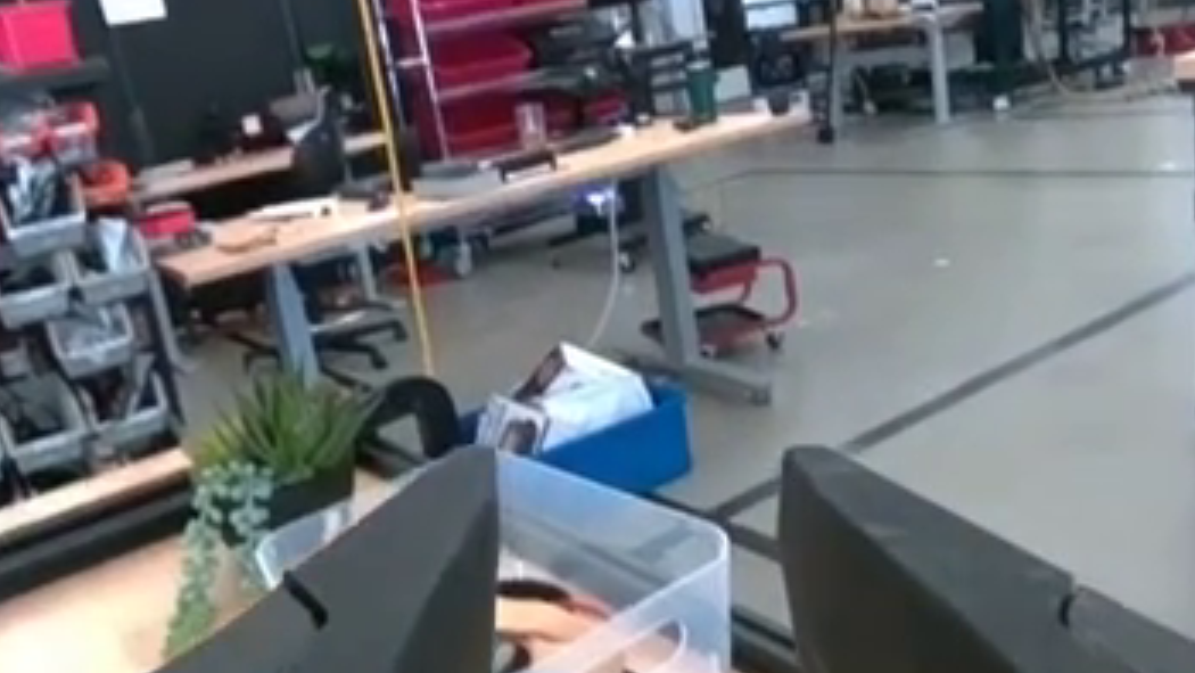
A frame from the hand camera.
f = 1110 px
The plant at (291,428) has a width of 8 centimeters.
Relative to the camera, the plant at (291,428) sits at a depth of 64 centimeters.
